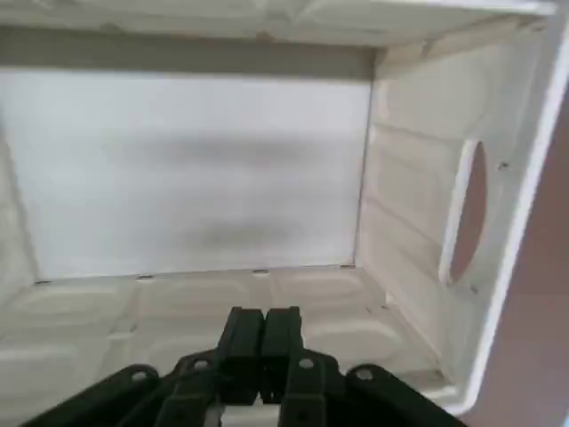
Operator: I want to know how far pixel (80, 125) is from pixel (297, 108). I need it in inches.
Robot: Estimated: 8.3 in.
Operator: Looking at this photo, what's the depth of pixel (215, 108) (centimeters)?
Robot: It's 33.9 cm away.
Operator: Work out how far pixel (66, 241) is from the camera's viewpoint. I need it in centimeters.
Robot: I'd estimate 35.8 cm.
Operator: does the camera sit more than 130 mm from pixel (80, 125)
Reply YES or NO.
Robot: YES
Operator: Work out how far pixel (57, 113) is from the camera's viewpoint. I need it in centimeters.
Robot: It's 31.8 cm away.
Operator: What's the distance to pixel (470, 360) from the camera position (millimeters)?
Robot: It's 249 mm away.
